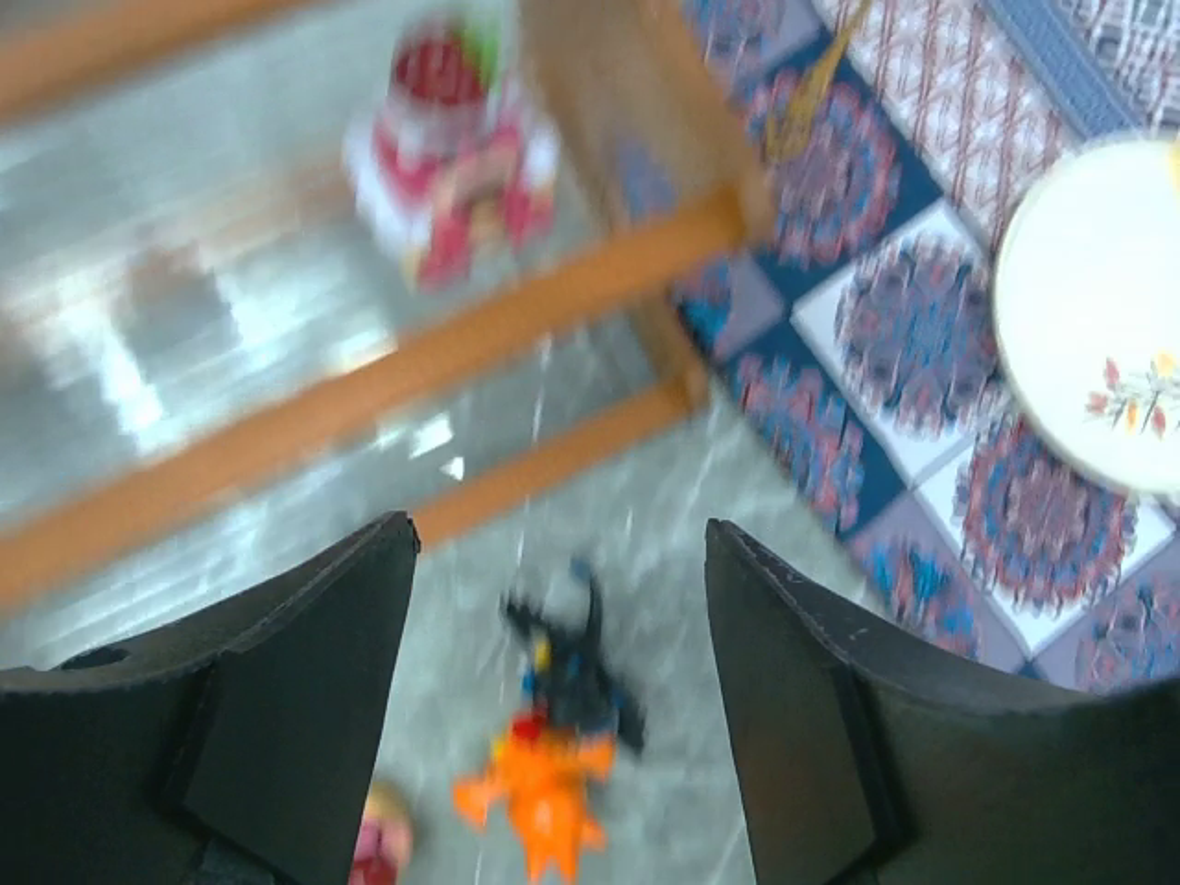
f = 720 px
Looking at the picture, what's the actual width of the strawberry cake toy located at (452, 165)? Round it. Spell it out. five centimetres
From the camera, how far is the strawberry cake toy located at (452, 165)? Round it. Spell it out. seventeen centimetres
